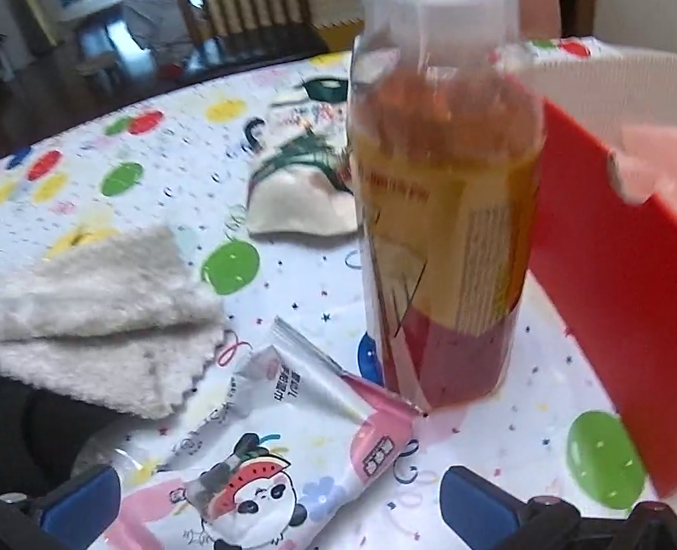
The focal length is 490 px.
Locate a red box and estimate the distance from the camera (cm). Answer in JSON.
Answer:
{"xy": [645, 314], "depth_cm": 18.3}

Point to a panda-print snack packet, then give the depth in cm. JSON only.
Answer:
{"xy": [267, 487], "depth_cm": 18.2}

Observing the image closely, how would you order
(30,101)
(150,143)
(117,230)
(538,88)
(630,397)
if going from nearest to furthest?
(630,397)
(538,88)
(117,230)
(150,143)
(30,101)

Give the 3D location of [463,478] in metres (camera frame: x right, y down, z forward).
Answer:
(0.033, 0.050, 0.115)

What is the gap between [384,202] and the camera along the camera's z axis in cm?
15.5

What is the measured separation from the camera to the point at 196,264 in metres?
0.322

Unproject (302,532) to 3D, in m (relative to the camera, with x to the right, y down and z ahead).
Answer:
(-0.012, 0.097, 0.170)

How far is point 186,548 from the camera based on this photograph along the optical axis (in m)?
0.167

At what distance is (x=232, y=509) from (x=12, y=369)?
5.35 inches

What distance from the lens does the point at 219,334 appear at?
0.270 m

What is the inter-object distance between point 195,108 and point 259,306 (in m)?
0.295

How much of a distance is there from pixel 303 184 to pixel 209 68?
52.08 inches

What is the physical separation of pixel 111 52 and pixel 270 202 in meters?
2.995

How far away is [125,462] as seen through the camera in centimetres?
22.8

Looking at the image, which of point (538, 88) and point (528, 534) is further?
point (538, 88)

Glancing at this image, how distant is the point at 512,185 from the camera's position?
0.141 meters

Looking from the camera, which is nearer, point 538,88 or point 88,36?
point 538,88

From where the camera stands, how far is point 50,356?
0.224 metres

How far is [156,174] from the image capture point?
409mm
